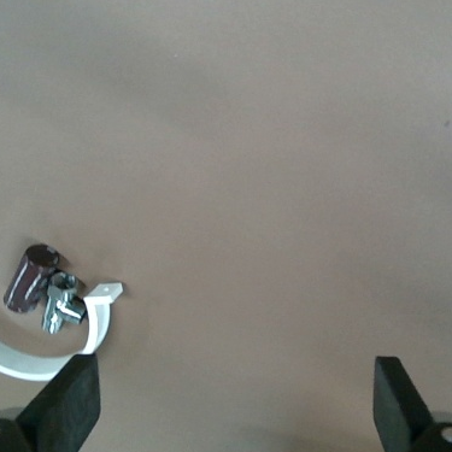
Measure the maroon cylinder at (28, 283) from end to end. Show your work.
Real size ~ 6.8 cm
Opposite edges: (15, 311), (48, 245)
Apparent size = sqrt((48 - 15)**2 + (311 - 245)**2) = 74 px
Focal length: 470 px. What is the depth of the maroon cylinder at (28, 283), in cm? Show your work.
Distance = focal length * real size / apparent size = 470 * 6.8 / 74 = 43.2 cm
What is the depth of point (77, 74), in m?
0.359
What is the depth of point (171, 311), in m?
0.427
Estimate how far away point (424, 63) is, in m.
0.322
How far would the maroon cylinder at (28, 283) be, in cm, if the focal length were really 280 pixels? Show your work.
Distance = focal length * real size / apparent size = 280 * 6.8 / 74 = 25.7 cm
